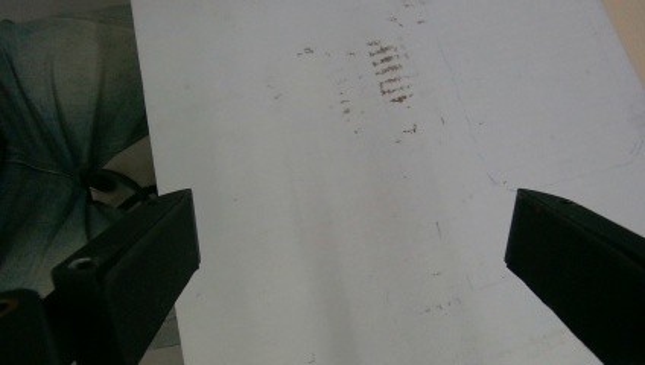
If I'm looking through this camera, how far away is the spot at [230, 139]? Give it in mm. 308mm
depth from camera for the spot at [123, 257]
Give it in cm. 6.2cm
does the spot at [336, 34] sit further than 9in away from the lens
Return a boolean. true
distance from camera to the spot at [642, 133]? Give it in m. 0.340m
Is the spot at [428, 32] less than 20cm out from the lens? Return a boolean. false
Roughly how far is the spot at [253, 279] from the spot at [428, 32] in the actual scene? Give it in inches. 11.9in
